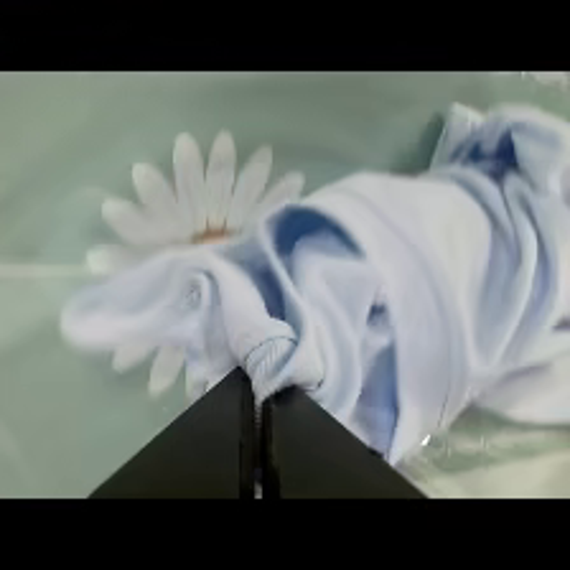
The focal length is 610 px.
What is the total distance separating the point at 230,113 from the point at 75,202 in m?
0.08

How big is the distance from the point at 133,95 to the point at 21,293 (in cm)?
9.3

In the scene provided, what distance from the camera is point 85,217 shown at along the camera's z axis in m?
0.25

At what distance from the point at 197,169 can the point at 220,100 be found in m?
0.03

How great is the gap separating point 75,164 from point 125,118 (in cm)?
2.8

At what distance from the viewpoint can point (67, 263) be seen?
0.25 m

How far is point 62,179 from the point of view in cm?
24.6

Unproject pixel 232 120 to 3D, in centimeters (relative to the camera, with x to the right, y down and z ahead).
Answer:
(-1.4, -7.6, 26.7)

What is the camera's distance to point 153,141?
0.842 ft

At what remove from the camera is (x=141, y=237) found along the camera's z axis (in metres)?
0.26

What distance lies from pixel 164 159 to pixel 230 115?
0.115 feet

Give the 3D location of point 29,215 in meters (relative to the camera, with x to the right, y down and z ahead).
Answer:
(-0.094, -0.032, 0.244)

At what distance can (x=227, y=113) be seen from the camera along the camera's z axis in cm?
26.6

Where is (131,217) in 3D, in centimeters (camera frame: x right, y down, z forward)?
(-5.7, -3.3, 26.0)

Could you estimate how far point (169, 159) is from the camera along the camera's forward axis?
0.856 feet

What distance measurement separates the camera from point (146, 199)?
262 mm

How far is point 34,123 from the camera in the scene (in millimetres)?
236

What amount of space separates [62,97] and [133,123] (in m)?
0.03
